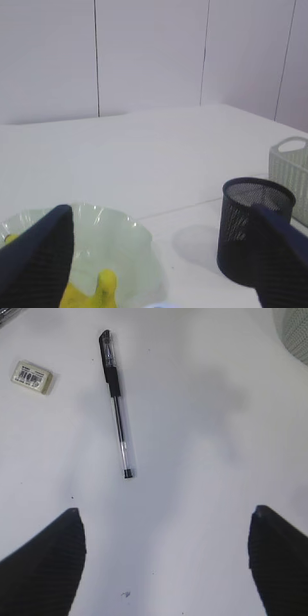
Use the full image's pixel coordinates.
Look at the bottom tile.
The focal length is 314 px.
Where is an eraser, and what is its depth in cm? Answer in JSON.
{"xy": [31, 377], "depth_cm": 31.3}
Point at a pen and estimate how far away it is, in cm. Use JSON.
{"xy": [116, 404], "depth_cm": 31.9}
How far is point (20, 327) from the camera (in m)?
0.33
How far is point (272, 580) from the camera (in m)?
0.10
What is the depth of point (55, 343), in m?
0.33
